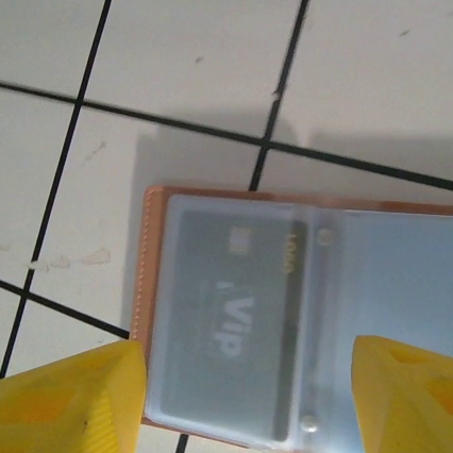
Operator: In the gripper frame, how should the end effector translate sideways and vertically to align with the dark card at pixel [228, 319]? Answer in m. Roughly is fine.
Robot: left: 0.01 m; down: 0.05 m
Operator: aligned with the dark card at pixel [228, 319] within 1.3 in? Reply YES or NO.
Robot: NO
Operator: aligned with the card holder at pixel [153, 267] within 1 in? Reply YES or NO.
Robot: NO
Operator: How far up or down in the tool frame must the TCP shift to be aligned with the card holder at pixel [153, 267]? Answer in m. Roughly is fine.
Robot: down: 0.04 m
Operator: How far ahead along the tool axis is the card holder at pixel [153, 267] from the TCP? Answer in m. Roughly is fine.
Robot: 0.09 m
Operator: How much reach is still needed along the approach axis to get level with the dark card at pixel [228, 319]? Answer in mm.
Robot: 65 mm
